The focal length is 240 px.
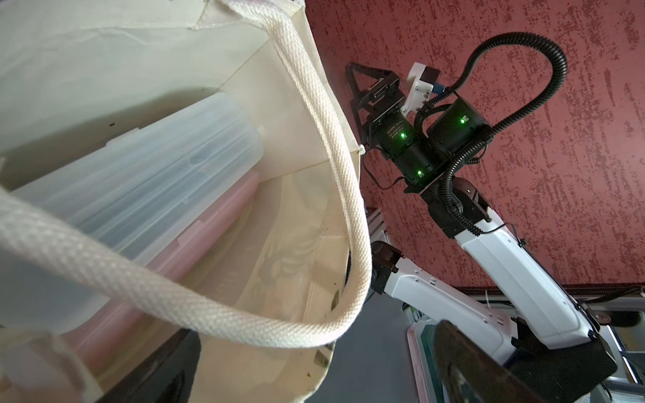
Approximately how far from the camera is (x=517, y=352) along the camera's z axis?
1.167 ft

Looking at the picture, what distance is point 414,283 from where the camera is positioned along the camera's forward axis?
41.9cm

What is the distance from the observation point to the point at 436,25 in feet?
1.874

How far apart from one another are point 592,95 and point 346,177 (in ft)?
2.048

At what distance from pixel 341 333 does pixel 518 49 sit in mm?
663

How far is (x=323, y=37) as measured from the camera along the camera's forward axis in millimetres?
730

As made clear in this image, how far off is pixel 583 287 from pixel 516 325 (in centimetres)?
35.5

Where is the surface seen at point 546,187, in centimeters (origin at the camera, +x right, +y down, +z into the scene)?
(50.1, -2.9, 55.0)

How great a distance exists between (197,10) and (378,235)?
0.700 m

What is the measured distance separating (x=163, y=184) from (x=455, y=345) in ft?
0.661

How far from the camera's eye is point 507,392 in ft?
0.209

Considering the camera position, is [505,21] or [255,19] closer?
[255,19]

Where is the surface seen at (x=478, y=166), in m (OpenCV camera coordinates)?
(0.388, -0.083, 0.609)

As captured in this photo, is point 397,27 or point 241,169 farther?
point 397,27

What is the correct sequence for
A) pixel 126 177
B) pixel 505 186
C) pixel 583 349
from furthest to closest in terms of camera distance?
1. pixel 505 186
2. pixel 583 349
3. pixel 126 177

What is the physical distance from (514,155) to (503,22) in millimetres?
267

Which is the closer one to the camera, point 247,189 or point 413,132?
point 247,189

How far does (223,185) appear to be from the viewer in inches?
9.15

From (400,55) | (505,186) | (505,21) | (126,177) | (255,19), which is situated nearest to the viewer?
(255,19)

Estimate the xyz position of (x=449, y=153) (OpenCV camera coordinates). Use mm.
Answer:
(173, -62, 333)

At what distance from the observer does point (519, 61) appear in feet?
1.687

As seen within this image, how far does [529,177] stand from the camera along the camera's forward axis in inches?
22.10

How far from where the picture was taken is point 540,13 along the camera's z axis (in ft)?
1.569
